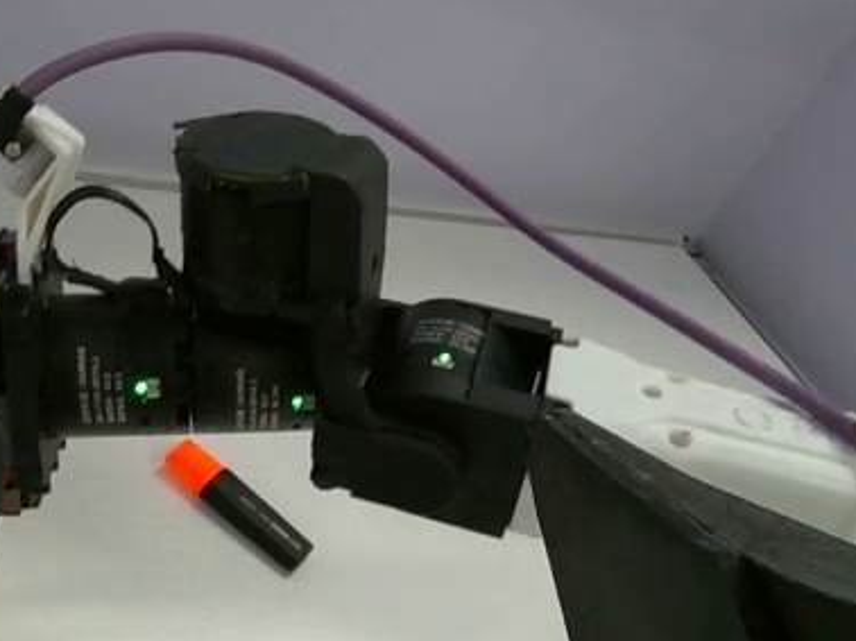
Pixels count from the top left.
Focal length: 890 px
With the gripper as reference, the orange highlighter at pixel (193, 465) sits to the left.
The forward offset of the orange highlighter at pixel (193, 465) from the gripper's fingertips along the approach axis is 19.9cm.
